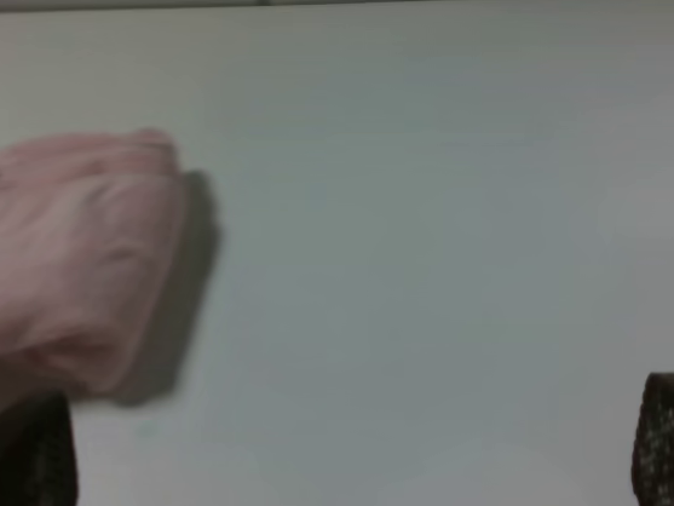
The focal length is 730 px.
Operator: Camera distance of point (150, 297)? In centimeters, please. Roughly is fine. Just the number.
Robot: 42
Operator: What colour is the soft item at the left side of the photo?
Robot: It is pale pink.
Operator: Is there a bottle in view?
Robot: No, there isn't.
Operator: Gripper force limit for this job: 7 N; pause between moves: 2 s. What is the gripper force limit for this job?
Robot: 7 N
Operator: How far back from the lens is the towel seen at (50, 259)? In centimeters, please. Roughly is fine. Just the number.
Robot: 40
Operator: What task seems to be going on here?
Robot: The gripper seems to be folding or moving a piece of cloth on a flat surface.
